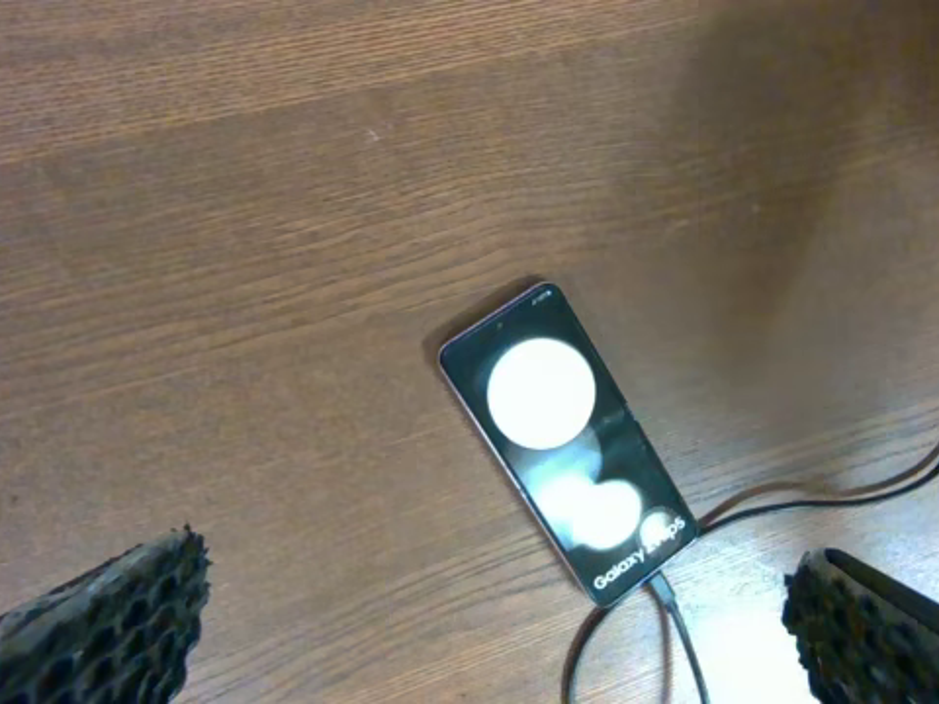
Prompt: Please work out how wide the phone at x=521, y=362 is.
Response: 2.7 inches

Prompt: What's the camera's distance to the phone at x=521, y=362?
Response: 12.4 inches

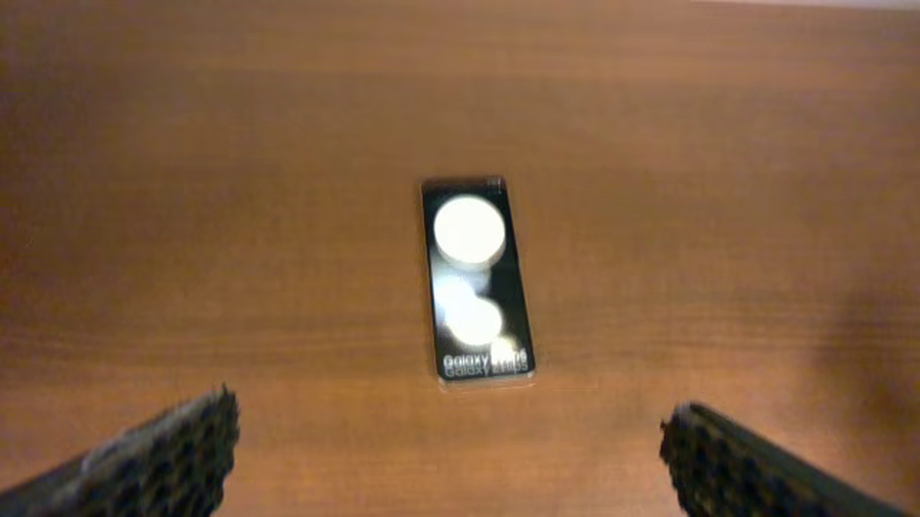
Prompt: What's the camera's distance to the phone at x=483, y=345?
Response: 13.0 inches

